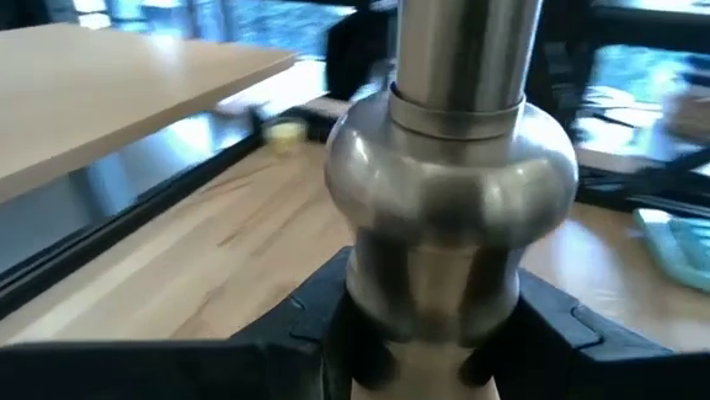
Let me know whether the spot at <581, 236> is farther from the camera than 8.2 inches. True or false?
true

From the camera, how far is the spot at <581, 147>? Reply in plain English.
24 inches or so.

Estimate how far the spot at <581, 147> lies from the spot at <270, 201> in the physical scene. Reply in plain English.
Around 19 inches, point to point.

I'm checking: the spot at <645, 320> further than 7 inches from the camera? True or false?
true

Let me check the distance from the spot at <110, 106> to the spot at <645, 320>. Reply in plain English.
Looks like 28 inches.

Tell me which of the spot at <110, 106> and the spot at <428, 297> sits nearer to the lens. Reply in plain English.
I'd say the spot at <428, 297>.

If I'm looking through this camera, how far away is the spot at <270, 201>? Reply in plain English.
Its depth is about 21 inches.

